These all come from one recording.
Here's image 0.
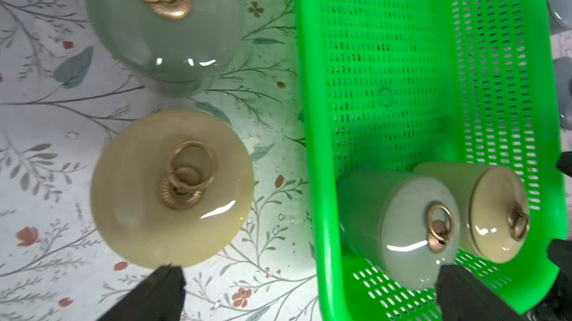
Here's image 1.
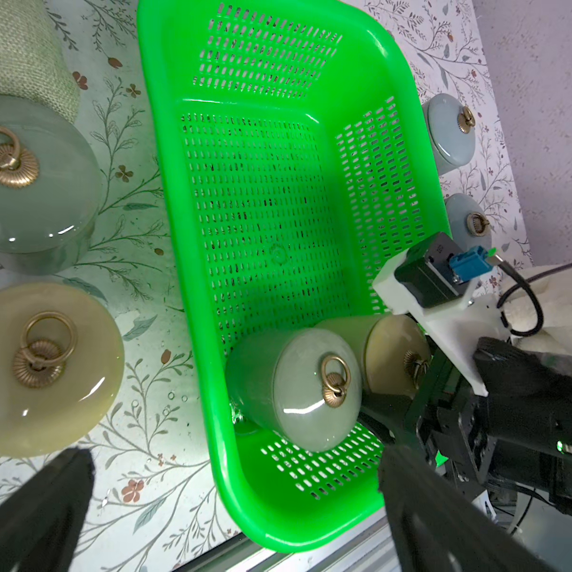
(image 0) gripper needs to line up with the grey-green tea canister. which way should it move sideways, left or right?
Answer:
right
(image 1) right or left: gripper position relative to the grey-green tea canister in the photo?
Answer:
right
